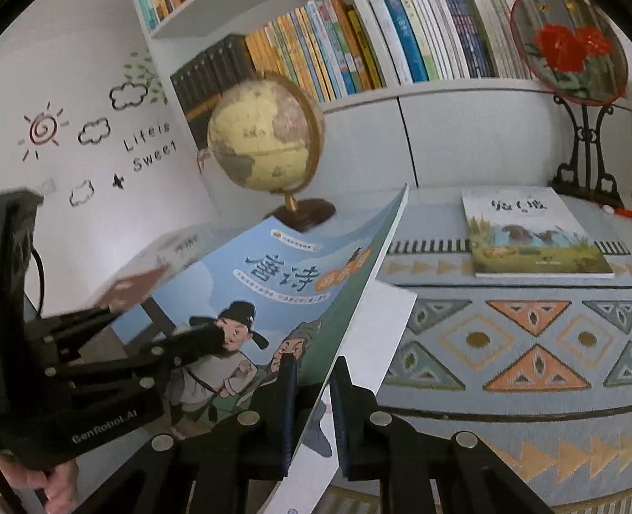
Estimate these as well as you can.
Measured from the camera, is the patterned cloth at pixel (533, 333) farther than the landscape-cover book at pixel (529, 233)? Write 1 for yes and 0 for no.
0

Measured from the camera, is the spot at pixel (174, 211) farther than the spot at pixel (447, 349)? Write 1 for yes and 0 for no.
1

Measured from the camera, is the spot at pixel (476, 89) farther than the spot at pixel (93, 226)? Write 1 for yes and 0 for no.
0

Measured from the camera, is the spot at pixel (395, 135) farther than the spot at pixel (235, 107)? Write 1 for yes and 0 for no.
1

